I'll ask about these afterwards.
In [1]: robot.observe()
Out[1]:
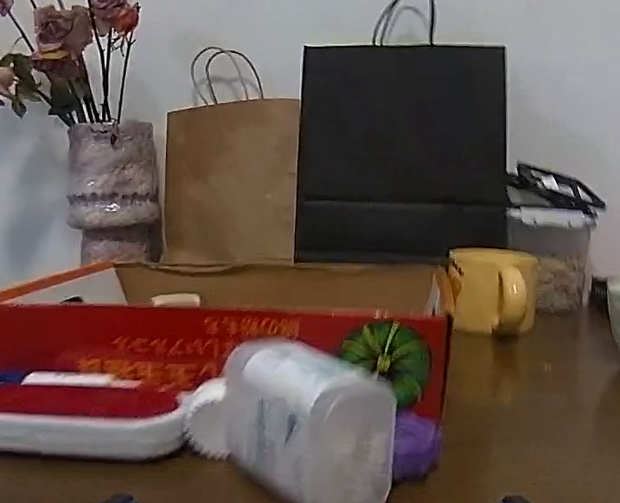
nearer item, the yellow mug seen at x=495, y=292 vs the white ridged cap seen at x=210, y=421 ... The white ridged cap.
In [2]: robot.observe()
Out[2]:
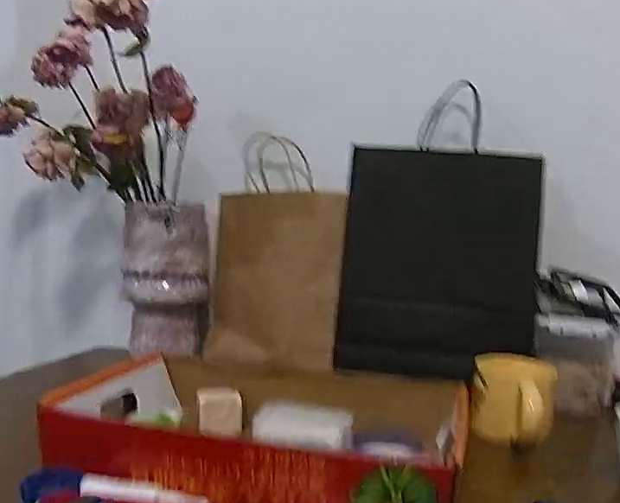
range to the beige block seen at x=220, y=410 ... 630mm.
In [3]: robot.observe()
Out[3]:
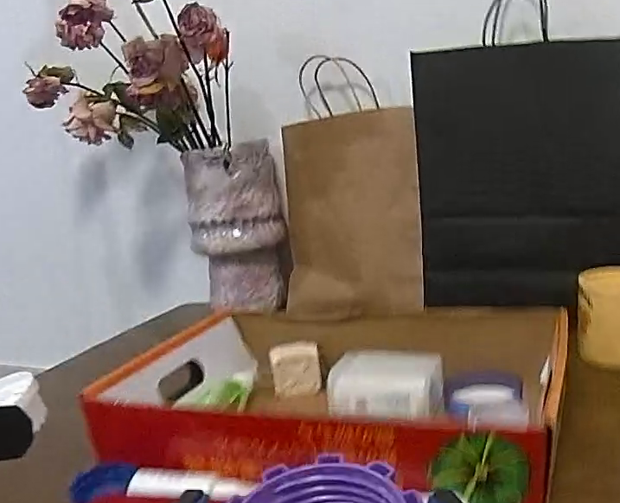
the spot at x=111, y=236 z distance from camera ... 1136mm.
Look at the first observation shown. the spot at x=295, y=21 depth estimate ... 892mm.
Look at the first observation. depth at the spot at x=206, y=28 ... 922mm.
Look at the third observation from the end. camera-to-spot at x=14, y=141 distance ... 1022mm.
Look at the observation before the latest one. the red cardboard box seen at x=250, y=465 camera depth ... 429mm.
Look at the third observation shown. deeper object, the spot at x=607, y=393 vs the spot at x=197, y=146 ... The spot at x=197, y=146.
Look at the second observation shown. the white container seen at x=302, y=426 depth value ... 570mm.
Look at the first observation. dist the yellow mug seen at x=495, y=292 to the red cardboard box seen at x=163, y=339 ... 360mm.
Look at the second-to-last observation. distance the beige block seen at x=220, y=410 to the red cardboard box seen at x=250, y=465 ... 207mm.
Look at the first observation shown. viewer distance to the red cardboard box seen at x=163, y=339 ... 395mm.
